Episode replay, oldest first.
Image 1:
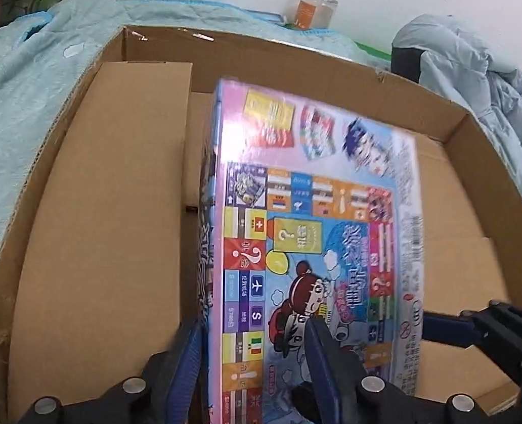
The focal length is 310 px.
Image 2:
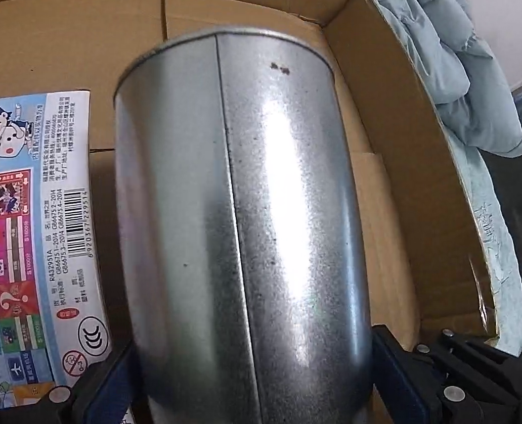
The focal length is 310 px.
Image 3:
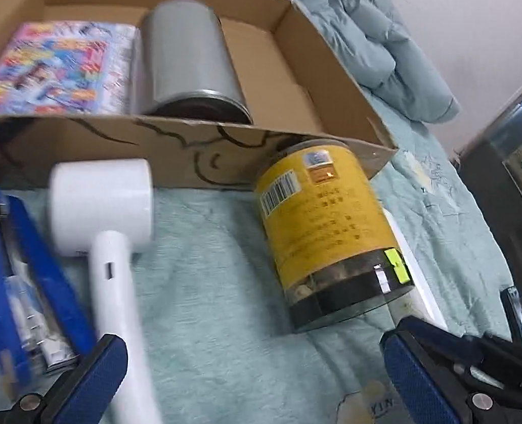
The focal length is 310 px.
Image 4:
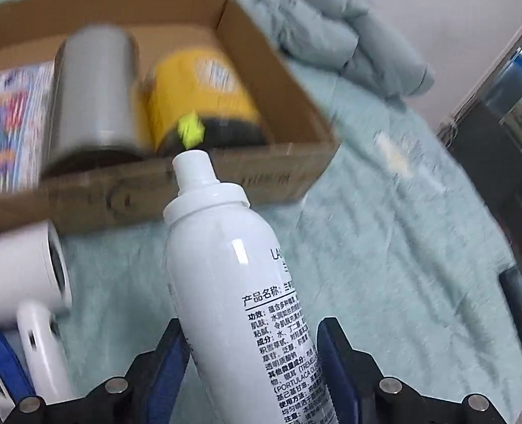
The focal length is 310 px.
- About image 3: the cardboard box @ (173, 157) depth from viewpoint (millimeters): 201
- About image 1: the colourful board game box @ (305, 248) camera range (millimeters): 129
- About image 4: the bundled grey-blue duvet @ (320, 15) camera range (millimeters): 456
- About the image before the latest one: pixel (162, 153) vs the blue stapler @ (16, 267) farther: pixel (162, 153)
